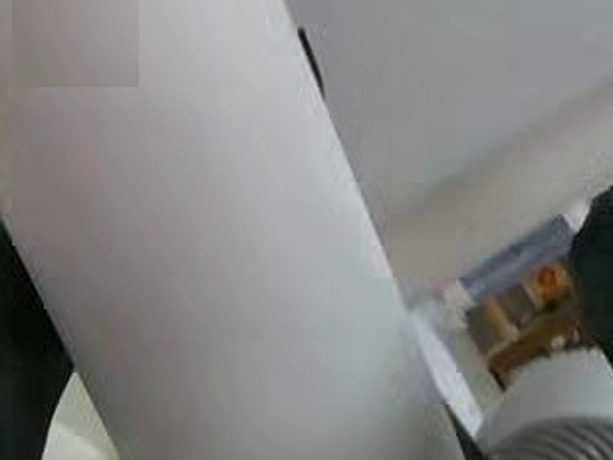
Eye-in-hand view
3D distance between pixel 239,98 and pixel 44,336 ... 3.1 cm
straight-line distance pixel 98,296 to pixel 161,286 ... 0.7 cm
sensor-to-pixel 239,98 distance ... 7.0 cm
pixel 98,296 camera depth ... 7.3 cm
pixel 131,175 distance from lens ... 6.9 cm
